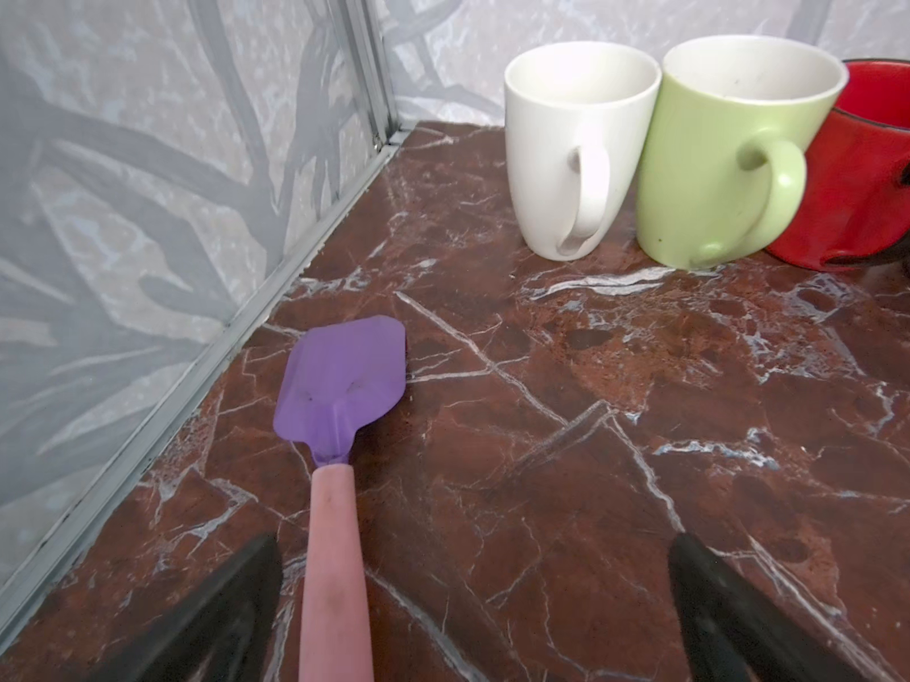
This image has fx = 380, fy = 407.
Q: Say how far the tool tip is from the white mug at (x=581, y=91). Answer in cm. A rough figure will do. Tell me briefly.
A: Approximately 25 centimetres.
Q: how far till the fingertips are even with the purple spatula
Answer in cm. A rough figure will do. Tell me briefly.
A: 10 centimetres ahead.
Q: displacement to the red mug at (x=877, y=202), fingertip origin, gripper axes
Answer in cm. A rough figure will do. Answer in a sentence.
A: It needs 21 centimetres right, 6 centimetres up and 15 centimetres forward.
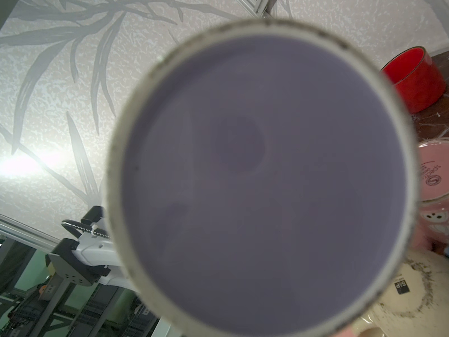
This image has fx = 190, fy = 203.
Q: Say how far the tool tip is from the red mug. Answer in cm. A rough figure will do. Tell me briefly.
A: Approximately 43 centimetres.
